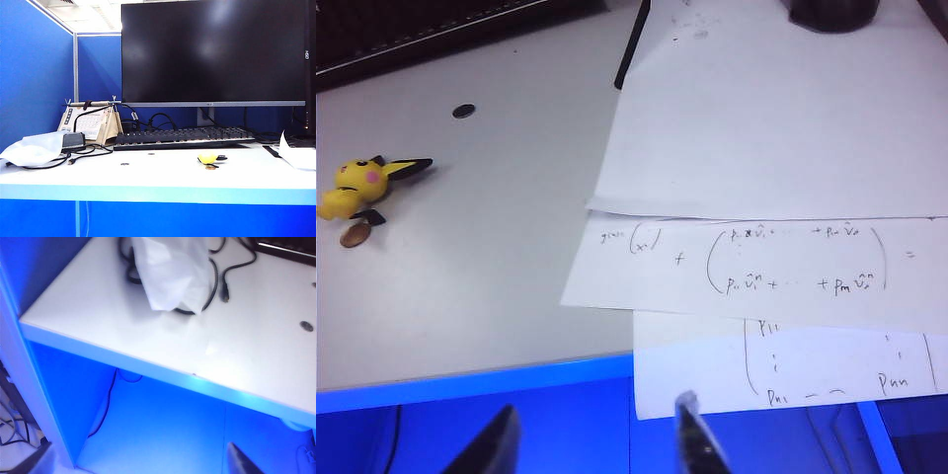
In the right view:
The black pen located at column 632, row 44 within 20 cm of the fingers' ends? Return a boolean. false
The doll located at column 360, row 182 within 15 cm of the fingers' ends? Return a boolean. false
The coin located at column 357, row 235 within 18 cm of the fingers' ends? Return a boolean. false
